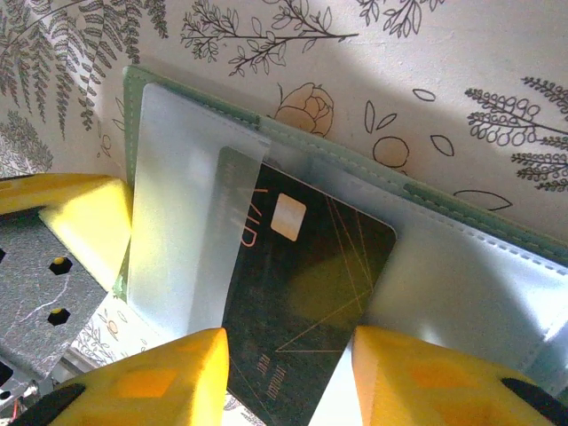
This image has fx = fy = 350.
need distance the spot at 276,30 to the spot at 269,295
(Unit: millimeters) Just the number.
74
Tell me the distance between the spot at 145,312 and the spot at 300,52. (Unit: millimeters) Just the number.
121
Looking at this photo, what's the depth of the spot at 145,312? (Unit: millimeters) Just the number.
148
depth from camera for the spot at 303,324
(Unit: millimeters) Just the number.
97
Which lies at a shorter distance from the camera: the spot at 269,295 or the spot at 182,297?
spot at 269,295
